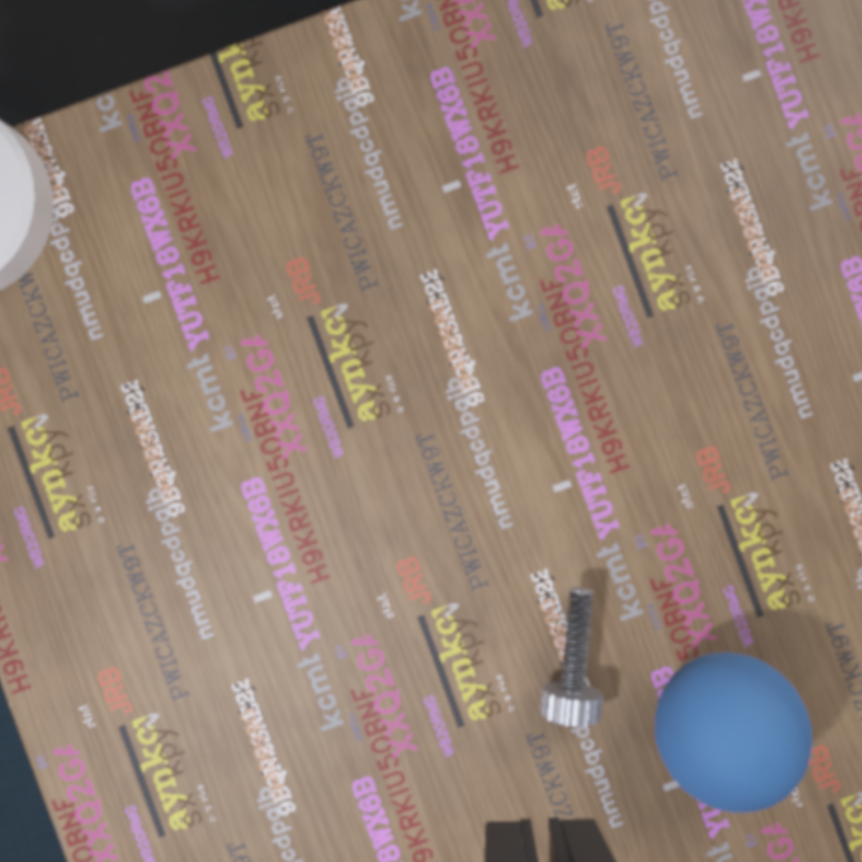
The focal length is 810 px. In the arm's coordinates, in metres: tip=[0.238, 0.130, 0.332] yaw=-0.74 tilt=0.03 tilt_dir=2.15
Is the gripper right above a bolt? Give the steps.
Bolt: pixel (573, 688)
Going straight down, the gripper lands at: (496, 546)
Offset right in the picture ≈ 0.033 m
Offset up in the picture ≈ -0.063 m
Picture right, in the arm's axes = (cos(yaw), sin(yaw)) = (cos(-0.74), sin(-0.74)) = (0.738, -0.674)
Picture up, in the arm's axes = (-sin(yaw), cos(yaw)) = (0.674, 0.738)
Move = offset right × picture right + offset up × picture up = 0.033 × (0.738, -0.674) + (-0.063) × (0.674, 0.738) = (-0.018, -0.069) m
New position = tip + move = (0.238, 0.130) + (-0.018, -0.069) = (0.220, 0.061) m
Length of the move = √((-0.018)² + (-0.069)²) = 0.071 m
Lined up (within 0.02 m)? 0.071 ≥ 0.02, so no
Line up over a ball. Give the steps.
Ball: pixel (732, 732)
Going straight down, the gripper lands at: (496, 546)
Offset right in the picture ≈ 0.094 m
Offset up in the picture ≈ -0.069 m
Picture right, in the arm's axes = (cos(yaw), sin(yaw)) = (cos(-0.74), sin(-0.74)) = (0.738, -0.674)
Picture up, in the arm's axes = (-sin(yaw), cos(yaw)) = (0.674, 0.738)
Move = offset right × picture right + offset up × picture up = 0.094 × (0.738, -0.674) + (-0.069) × (0.674, 0.738) = (0.023, -0.114) m
New position = tip + move = (0.238, 0.130) + (0.023, -0.114) = (0.261, 0.016) m
Length of the move = √(0.023² + (-0.114)²) = 0.116 m
Already lined up (within 0.02 m)? 0.116 ≥ 0.02, so no
